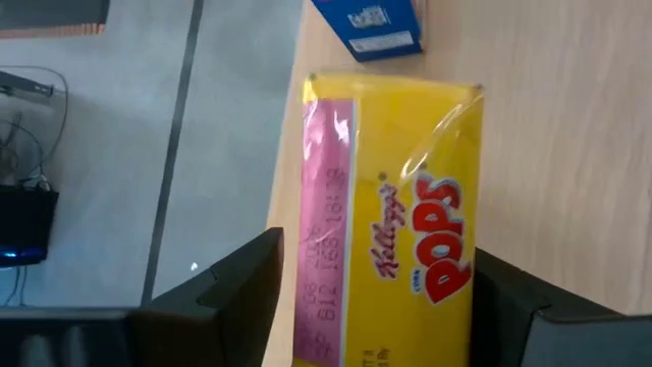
Which object lies further away from the lens, point <76, 104> or point <149, 118>? -> Point <76, 104>.
What's the depth to point <102, 144> (m)? -> 2.0 m.
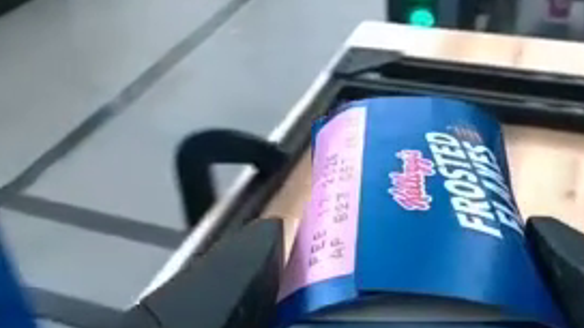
Which object lies further away from the lens, point <426, 101> or point <398, 292>? -> Point <426, 101>.
What's the depth to point <280, 116> (m)? -> 2.4 m.
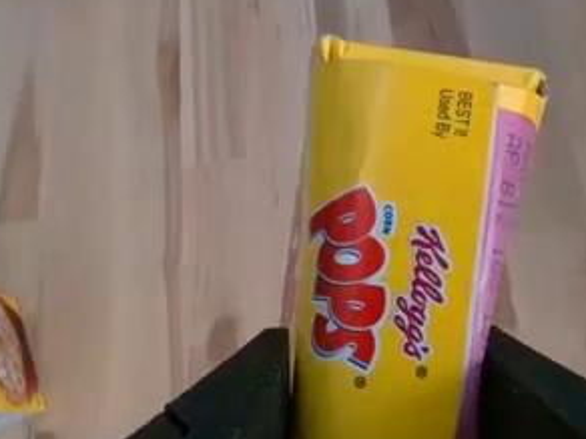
Which object lies further away from the lens, point <129, 313> or point <334, 45>? -> Point <129, 313>.
What's the depth to point <566, 345> (m)? -> 0.3 m.
